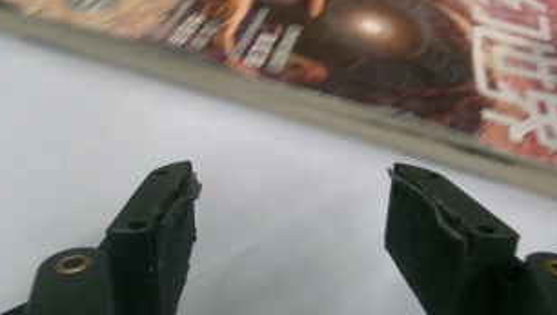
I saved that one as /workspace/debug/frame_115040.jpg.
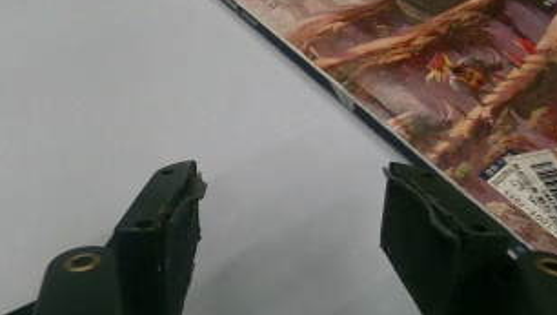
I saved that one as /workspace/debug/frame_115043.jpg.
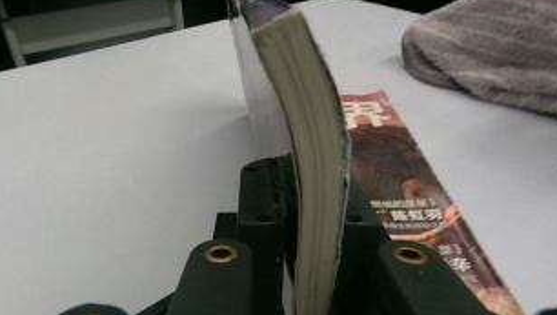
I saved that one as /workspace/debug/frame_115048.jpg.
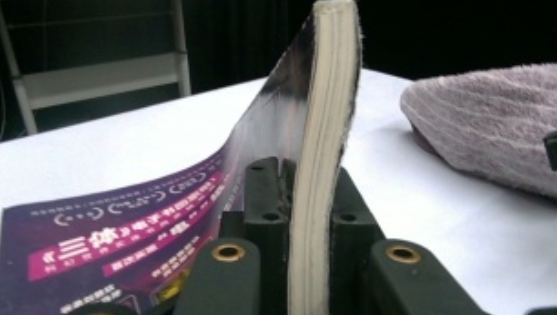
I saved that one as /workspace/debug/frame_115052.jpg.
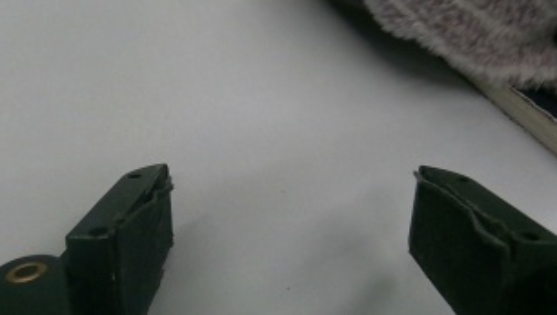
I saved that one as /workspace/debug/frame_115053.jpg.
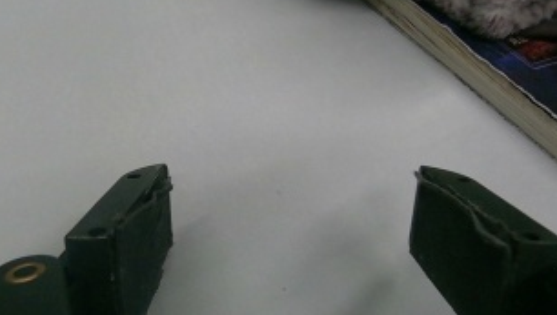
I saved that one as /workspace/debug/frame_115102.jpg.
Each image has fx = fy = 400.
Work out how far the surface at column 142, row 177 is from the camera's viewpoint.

85 mm

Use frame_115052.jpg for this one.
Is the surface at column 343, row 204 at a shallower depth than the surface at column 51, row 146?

yes

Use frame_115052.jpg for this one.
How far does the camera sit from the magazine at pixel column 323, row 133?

71 mm

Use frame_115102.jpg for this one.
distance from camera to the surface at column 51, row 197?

108 mm

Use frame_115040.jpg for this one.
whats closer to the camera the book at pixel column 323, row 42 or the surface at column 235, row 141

the surface at column 235, row 141

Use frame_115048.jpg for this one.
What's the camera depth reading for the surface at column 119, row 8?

1788 mm

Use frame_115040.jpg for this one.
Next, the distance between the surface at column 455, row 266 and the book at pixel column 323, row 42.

126 mm

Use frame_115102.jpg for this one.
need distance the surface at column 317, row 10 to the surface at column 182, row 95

77 mm

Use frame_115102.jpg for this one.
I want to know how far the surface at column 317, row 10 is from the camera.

176 mm

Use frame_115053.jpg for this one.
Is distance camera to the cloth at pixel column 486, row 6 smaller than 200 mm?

yes

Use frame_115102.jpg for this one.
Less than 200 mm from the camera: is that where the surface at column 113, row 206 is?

yes

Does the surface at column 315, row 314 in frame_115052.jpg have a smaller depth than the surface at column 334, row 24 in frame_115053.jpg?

yes

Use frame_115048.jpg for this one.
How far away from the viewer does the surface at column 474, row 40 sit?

344 mm

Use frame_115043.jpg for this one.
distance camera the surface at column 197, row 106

156 mm

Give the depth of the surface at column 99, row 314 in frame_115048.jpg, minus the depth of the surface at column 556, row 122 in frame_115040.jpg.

-109 mm

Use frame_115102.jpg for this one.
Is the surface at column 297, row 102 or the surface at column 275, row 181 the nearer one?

the surface at column 275, row 181

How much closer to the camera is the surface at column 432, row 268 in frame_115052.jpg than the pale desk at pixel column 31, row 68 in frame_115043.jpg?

91 mm

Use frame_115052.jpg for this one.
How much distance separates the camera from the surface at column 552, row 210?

294 mm

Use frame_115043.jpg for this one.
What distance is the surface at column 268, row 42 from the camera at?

185 mm

